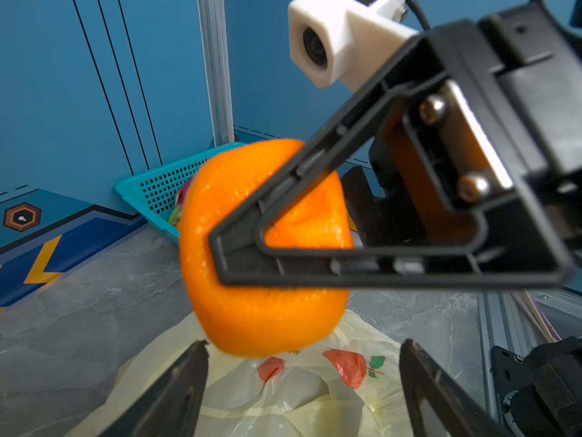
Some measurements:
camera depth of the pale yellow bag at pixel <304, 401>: 13 inches
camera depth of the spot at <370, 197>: 5 inches
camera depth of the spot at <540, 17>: 2 inches
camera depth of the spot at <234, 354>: 3 inches
